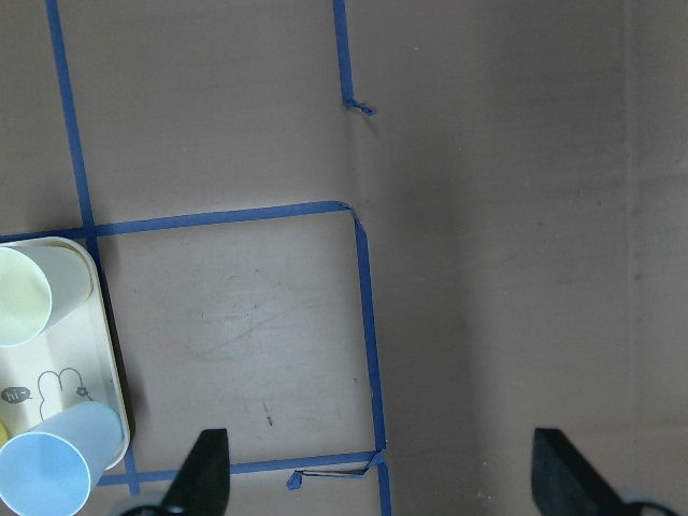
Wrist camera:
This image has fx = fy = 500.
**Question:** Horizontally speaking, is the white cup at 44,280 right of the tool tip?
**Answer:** No

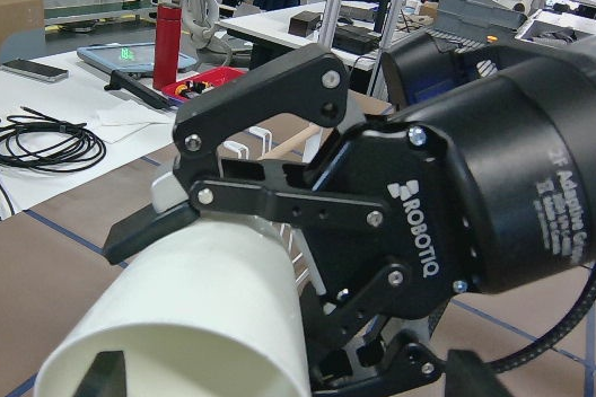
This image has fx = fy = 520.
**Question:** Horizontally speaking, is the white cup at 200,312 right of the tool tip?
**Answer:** No

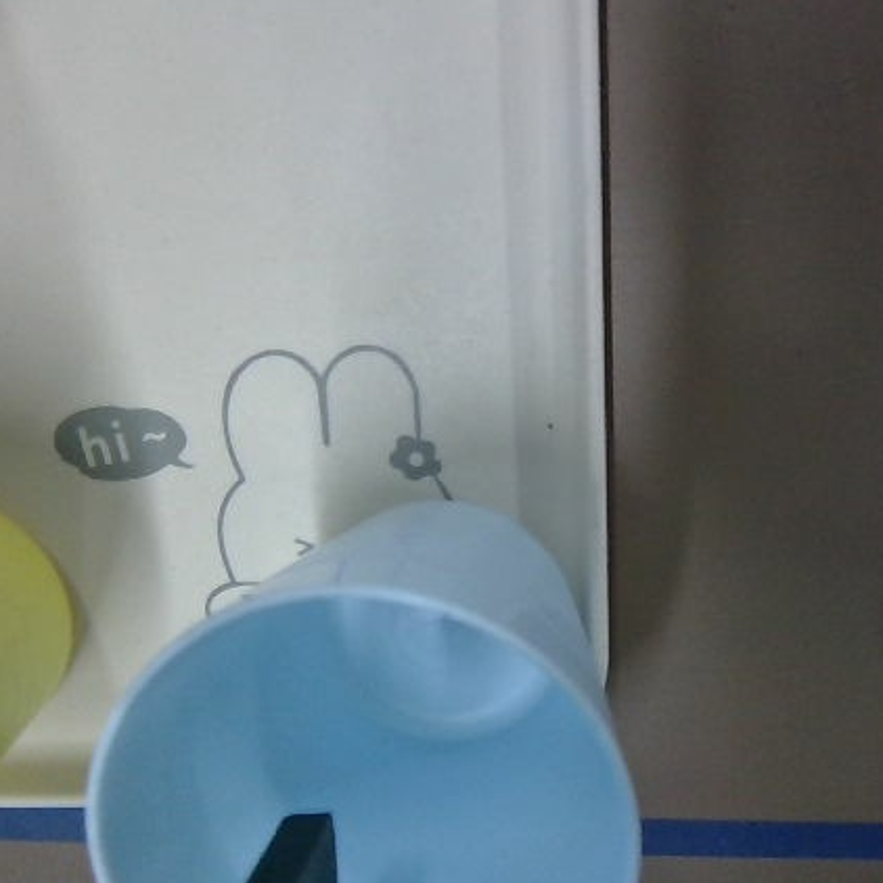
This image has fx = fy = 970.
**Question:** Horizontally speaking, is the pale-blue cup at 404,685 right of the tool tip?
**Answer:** No

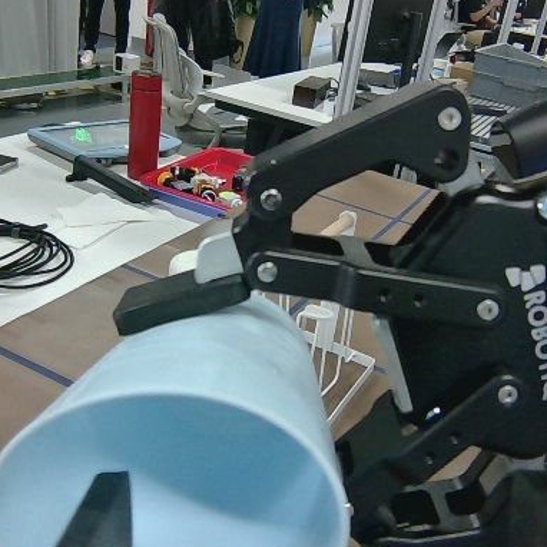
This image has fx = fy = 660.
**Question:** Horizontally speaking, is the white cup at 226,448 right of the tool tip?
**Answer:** No

